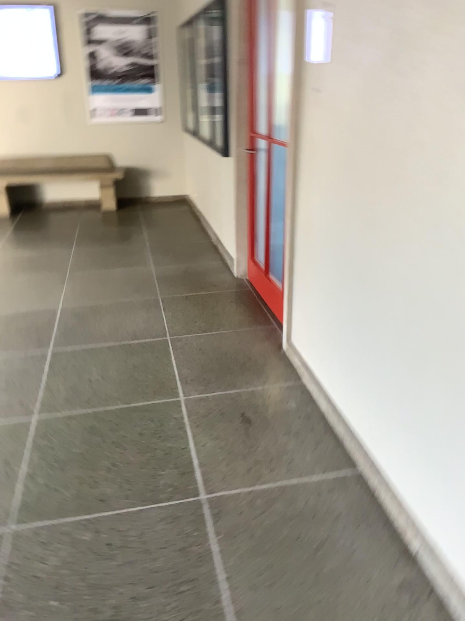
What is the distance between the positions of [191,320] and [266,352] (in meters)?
0.64

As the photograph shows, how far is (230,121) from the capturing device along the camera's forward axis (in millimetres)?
3883

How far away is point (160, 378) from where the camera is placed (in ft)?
9.04

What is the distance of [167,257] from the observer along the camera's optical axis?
4594mm

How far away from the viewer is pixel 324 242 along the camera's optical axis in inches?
91.7

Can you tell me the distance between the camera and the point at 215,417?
8.00ft

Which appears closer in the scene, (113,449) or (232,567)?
(232,567)

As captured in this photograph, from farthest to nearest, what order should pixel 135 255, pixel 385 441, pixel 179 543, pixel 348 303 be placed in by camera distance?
1. pixel 135 255
2. pixel 348 303
3. pixel 385 441
4. pixel 179 543

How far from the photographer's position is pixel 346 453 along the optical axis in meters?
2.19

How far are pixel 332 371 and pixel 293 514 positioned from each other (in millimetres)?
714

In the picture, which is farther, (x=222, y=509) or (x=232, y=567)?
(x=222, y=509)

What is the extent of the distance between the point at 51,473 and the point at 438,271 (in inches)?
64.4

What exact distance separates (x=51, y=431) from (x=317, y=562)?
4.22ft

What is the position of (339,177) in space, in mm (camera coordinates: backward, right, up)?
(-2127, 430, 535)

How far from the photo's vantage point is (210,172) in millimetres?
4879

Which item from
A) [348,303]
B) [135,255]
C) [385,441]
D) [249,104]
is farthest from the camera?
[135,255]

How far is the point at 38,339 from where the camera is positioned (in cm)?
316

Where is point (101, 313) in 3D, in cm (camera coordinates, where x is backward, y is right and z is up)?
(-352, -89, -3)

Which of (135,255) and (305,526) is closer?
(305,526)

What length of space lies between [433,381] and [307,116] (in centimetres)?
143

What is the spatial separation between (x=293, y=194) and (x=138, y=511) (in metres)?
1.64

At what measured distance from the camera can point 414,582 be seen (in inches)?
64.7

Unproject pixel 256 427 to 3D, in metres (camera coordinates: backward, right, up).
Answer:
(-2.37, 0.11, -0.54)
